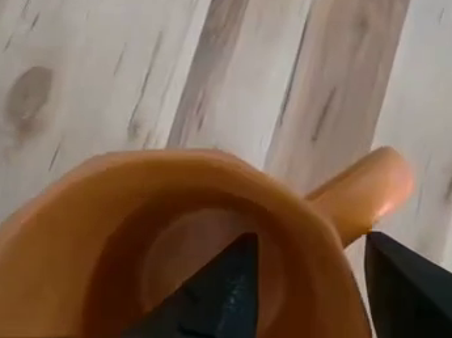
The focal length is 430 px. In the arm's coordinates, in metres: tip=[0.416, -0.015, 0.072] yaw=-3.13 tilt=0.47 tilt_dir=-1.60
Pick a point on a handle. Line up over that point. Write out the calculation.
Handle: at (370, 187)
Going straight down, the gripper lands at: (316, 249)
Gap right in the image ~ 0.014 m
Gap up in the image ~ 0.016 m
Image right, in the arm's axes = (cos(yaw), sin(yaw)) = (cos(-3.13), sin(-3.13)) = (-1.000, -0.012)
Image up, in the arm's axes = (-sin(yaw), cos(yaw)) = (0.012, -1.000)
Move = gap right * image right + gap up * image up = 0.014 * (-1.000, -0.012) + 0.016 * (0.012, -1.000) = (-0.014, -0.016) m
Goal = tip + move = (0.416, -0.015) + (-0.014, -0.016) = (0.402, -0.031) m
Distance to move = sqrt((-0.014)**2 + (-0.016)**2) = 0.021 m
Lined up before the move (within 0.02 m)? 0.021 >= 0.02, so no
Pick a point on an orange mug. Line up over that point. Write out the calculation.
Orange mug: at (102, 244)
Going straight down, the gripper lands at: (316, 249)
Gap right in the image ~ -0.060 m
Gap up in the image ~ 0.001 m
Image right, in the arm's axes = (cos(yaw), sin(yaw)) = (cos(-3.13), sin(-3.13)) = (-1.000, -0.012)
Image up, in the arm's axes = (-sin(yaw), cos(yaw)) = (0.012, -1.000)
Move = gap right * image right + gap up * image up = -0.060 * (-1.000, -0.012) + 0.001 * (0.012, -1.000) = (0.060, 0.000) m
Goal = tip + move = (0.416, -0.015) + (0.060, 0.000) = (0.476, -0.015) m
Distance to move = sqrt(0.060**2 + 0.000**2) = 0.060 m
Lined up before the move (within 0.02 m)? 0.060 >= 0.02, so no
